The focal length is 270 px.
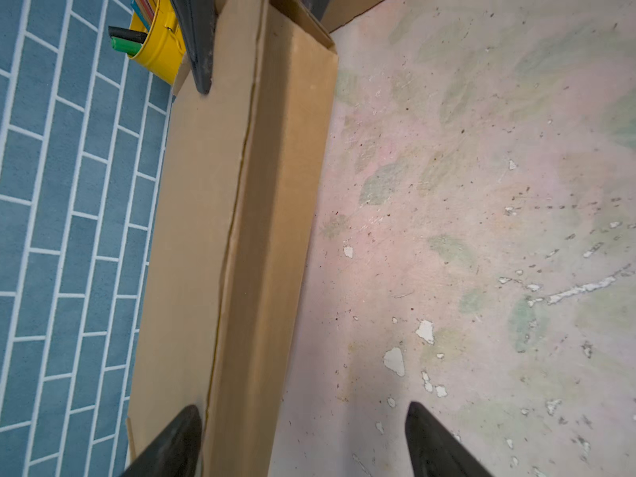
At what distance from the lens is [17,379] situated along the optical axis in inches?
14.01

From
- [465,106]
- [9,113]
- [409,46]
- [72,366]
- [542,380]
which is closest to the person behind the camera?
[542,380]

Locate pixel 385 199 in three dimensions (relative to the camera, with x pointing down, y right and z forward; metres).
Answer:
(-0.032, 0.061, 0.257)

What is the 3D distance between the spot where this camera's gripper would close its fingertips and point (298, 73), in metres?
0.114

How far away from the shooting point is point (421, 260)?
9.01 inches

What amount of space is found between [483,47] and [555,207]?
0.436 feet

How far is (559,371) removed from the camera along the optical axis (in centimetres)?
17.2

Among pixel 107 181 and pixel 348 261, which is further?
pixel 107 181

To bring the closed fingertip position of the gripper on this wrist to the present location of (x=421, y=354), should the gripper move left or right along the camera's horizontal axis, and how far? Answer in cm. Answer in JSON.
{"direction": "right", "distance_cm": 8.9}

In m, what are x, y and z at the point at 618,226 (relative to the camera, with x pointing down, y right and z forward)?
(-0.006, 0.177, 0.173)

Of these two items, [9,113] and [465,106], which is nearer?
[465,106]

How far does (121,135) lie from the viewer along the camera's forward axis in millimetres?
473

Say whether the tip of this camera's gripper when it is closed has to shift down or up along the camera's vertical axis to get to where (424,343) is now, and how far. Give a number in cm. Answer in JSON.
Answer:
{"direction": "down", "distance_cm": 2.1}

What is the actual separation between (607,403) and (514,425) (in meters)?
0.049

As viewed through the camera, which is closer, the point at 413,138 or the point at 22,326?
the point at 413,138

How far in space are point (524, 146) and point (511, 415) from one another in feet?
0.570

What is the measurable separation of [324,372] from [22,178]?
496 millimetres

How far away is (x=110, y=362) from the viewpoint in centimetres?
45.7

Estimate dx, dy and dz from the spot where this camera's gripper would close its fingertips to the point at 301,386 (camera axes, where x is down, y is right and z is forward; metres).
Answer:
(0.088, -0.011, 0.180)

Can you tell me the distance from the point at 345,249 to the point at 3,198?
481 millimetres

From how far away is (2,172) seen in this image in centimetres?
35.2

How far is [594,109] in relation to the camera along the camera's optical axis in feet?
0.625

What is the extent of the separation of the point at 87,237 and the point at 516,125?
0.584m

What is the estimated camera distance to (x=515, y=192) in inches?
8.02

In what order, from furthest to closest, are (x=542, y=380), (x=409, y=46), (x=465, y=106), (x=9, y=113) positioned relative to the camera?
(x=9, y=113) → (x=409, y=46) → (x=465, y=106) → (x=542, y=380)

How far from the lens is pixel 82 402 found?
421 millimetres

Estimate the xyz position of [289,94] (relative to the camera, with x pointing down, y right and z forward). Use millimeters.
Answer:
(-47, -11, 99)
